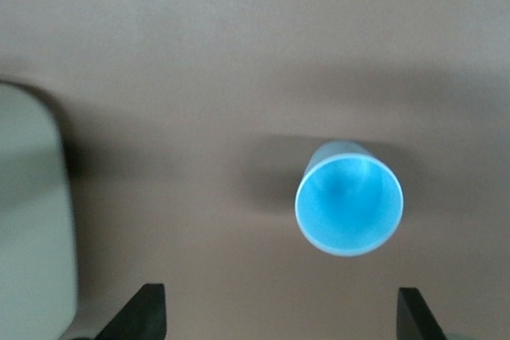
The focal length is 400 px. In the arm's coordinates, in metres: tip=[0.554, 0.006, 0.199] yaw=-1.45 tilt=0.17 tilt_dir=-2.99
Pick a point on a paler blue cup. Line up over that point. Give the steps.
Paler blue cup: pixel (349, 195)
Where the gripper would land: (294, 171)
Offset right in the picture ≈ 0.051 m
Offset up in the picture ≈ -0.022 m
Picture right, in the arm's axes = (cos(yaw), sin(yaw)) = (cos(-1.45), sin(-1.45)) = (0.121, -0.993)
Picture up, in the arm's axes = (-sin(yaw), cos(yaw)) = (0.993, 0.121)
Move = offset right · picture right + offset up · picture up = 0.051 · (0.121, -0.993) + (-0.022) · (0.993, 0.121) = (-0.016, -0.053) m
New position = tip + move = (0.554, 0.006) + (-0.016, -0.053) = (0.538, -0.047) m
Length of the move = √((-0.016)² + (-0.053)²) = 0.055 m
Lined up before moving (within 0.02 m)? 0.055 ≥ 0.02, so no
